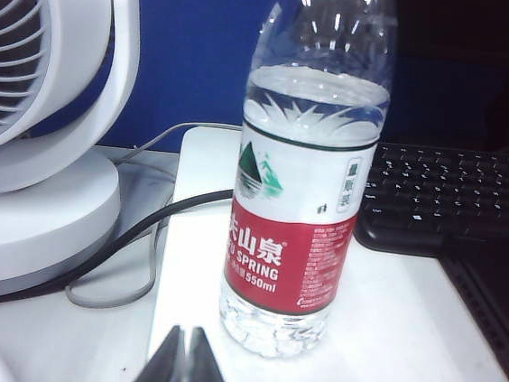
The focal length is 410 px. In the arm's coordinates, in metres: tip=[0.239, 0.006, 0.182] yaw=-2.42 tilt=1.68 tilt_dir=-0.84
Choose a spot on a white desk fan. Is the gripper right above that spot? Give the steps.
White desk fan: at (12, 110)
Spot straight below the gripper: below the picture
Offset right in the picture ≈ -0.131 m
Offset up in the picture ≈ 0.184 m
Picture right, in the arm's axes = (cos(yaw), sin(yaw)) = (cos(-2.42), sin(-2.42)) = (-0.751, -0.661)
Picture up, in the arm's axes = (-sin(yaw), cos(yaw)) = (0.661, -0.751)
Move = offset right * picture right + offset up * picture up = -0.131 * (-0.751, -0.661) + 0.184 * (0.661, -0.751) = (0.220, -0.052) m
Goal = tip + move = (0.239, 0.006) + (0.220, -0.052) = (0.459, -0.046) m
Length of the move = sqrt(0.220^2 + (-0.052)^2) = 0.226 m
Lined up (within 0.02 m)? 0.226 >= 0.02, so no
